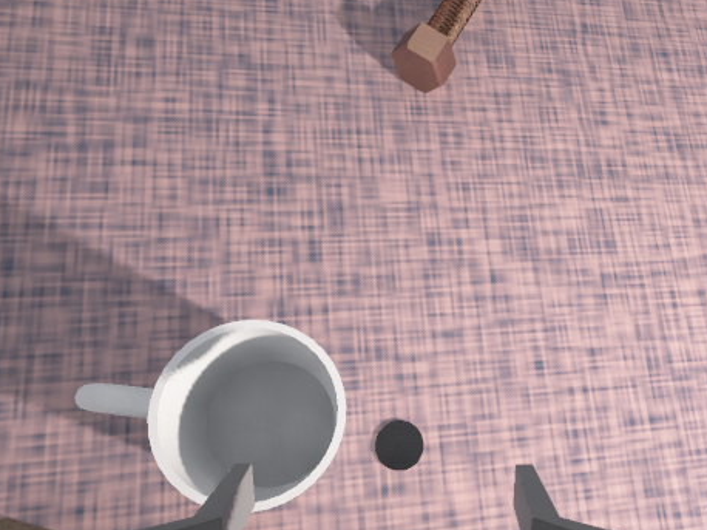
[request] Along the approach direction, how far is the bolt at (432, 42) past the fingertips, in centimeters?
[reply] Approximately 19.8 centimeters.
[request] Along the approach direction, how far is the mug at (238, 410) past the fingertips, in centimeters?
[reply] Approximately 10.6 centimeters.
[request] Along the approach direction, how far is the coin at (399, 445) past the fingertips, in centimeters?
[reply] Approximately 11.1 centimeters.
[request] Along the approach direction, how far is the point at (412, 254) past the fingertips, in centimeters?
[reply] Approximately 16.6 centimeters.
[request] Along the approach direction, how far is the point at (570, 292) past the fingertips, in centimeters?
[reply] Approximately 17.1 centimeters.
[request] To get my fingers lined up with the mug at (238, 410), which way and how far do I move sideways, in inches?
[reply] Just about 3.1 inches to the left.
